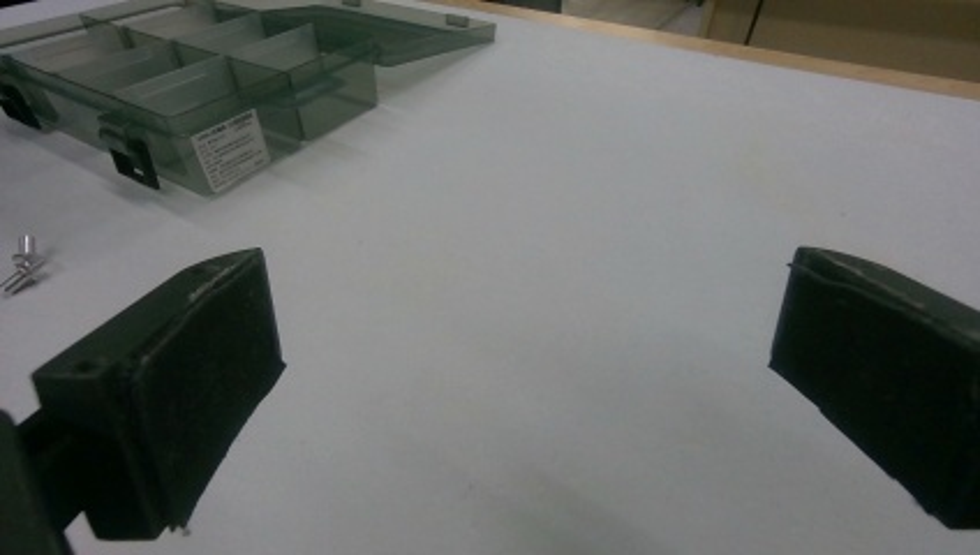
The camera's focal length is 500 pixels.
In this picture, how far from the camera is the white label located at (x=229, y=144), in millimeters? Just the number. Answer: 233
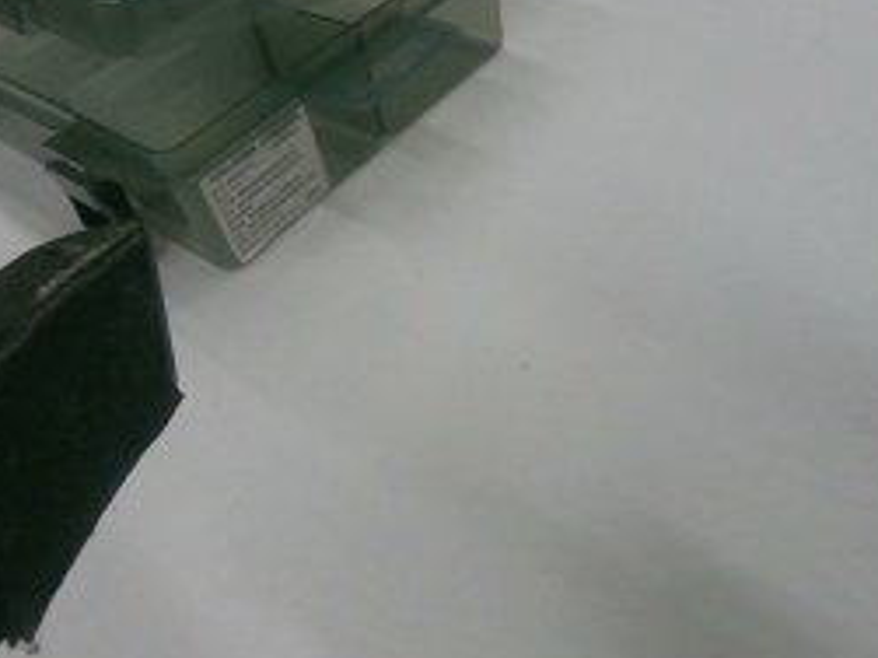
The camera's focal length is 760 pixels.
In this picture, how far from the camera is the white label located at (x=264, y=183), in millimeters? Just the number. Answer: 196
